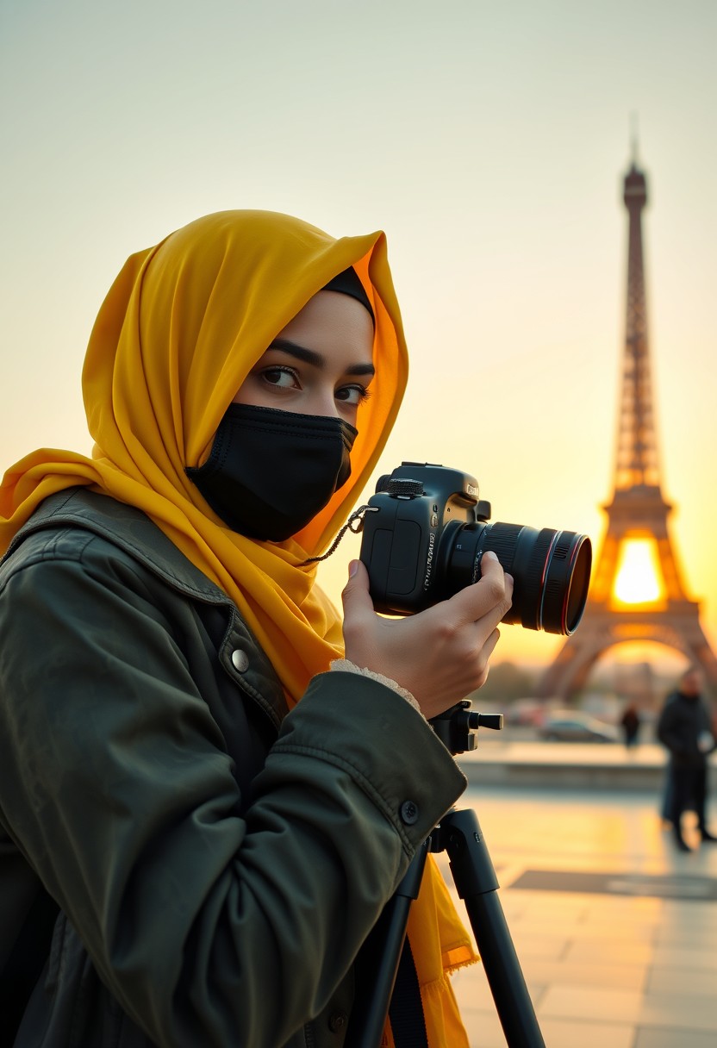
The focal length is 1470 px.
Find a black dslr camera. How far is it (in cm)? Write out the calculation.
Location: (455, 544)
Edges: (364, 517), (587, 590)
Apparent size = sqrt((587 - 364)**2 + (590 - 517)**2) = 235 px
True size ~ 18.2 cm
Depth = focal length * true size / apparent size = 1470 * 18.2 / 235 = 113.8 cm
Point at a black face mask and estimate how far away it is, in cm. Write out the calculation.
Location: (274, 469)
Edges: (202, 494), (355, 437)
Apparent size = sqrt((355 - 202)**2 + (494 - 437)**2) = 163 px
True size ~ 12.6 cm
Depth = focal length * true size / apparent size = 1470 * 12.6 / 163 = 113.6 cm
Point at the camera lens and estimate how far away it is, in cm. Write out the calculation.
Location: (529, 569)
Edges: (444, 537), (586, 595)
Apparent size = sqrt((586 - 444)**2 + (595 - 537)**2) = 153 px
True size ~ 12.0 cm
Depth = focal length * true size / apparent size = 1470 * 12.0 / 153 = 115.3 cm
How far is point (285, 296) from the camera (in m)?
1.117
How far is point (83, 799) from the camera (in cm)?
87.8
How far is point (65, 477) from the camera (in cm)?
105.3
